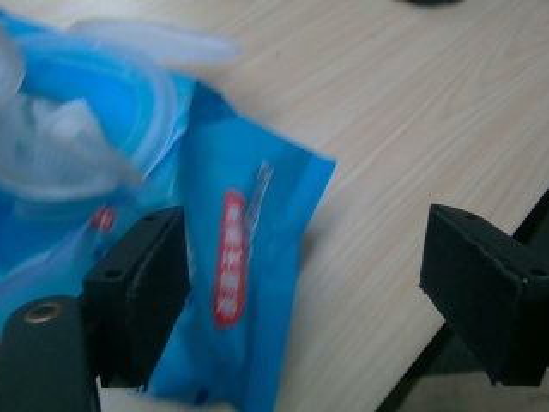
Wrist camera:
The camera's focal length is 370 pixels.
The spot at pixel column 522, row 282 — depth?
=> around 6.6 centimetres
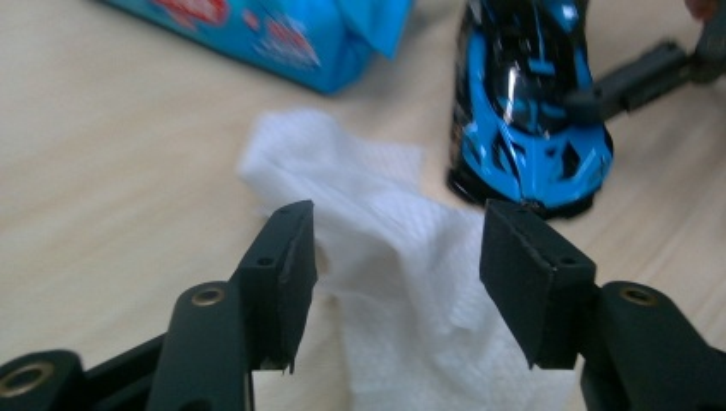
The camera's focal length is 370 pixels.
The spot at pixel column 649, row 124 — depth?
=> around 20.2 centimetres
